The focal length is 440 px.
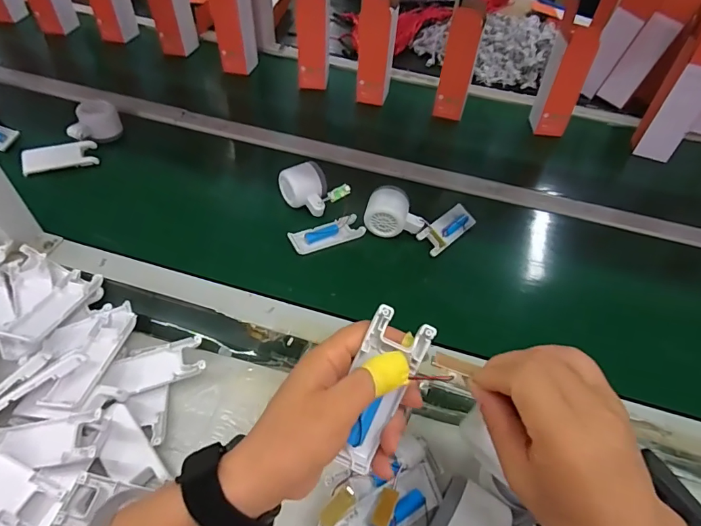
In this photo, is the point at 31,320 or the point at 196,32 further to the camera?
the point at 196,32

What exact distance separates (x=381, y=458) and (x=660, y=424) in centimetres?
35.2

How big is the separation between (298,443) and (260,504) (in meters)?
0.042

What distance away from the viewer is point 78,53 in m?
1.076

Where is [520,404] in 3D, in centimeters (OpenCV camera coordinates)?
(8.7, 7.2, 22.1)

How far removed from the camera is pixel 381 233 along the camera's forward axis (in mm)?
615

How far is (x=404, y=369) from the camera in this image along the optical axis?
26.4cm

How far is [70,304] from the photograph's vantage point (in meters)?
0.495

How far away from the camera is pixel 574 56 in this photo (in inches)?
28.29

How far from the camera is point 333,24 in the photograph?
1184 millimetres

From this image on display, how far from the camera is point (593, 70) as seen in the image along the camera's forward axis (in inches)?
35.68

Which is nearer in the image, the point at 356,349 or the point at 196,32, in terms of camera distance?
the point at 356,349

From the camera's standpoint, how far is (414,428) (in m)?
0.440

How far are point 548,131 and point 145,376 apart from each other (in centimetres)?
78.4

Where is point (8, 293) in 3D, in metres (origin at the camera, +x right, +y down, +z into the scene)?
(-0.384, 0.033, 0.510)

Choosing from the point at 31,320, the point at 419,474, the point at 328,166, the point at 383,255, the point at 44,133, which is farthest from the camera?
the point at 44,133

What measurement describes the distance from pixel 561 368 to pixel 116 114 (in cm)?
79.7

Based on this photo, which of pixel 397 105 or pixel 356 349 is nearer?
pixel 356 349

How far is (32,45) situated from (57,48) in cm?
15.7

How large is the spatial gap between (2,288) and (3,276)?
0.014 metres

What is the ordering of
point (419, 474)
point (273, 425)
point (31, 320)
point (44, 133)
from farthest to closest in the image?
point (44, 133) > point (31, 320) > point (419, 474) > point (273, 425)

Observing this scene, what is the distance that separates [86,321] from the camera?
0.495 metres

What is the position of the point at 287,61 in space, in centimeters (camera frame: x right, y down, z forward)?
(-14.5, -47.4, 102.1)
